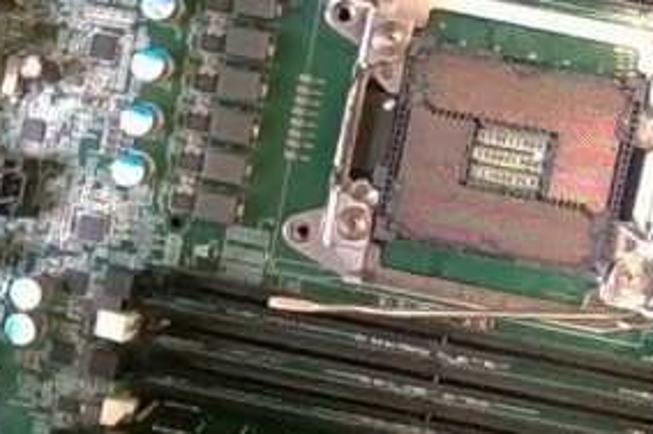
Width-wise, the open processor socket comes in at 5.9 centimeters.
Measured from the camera, the open processor socket is 22.8 centimeters away.
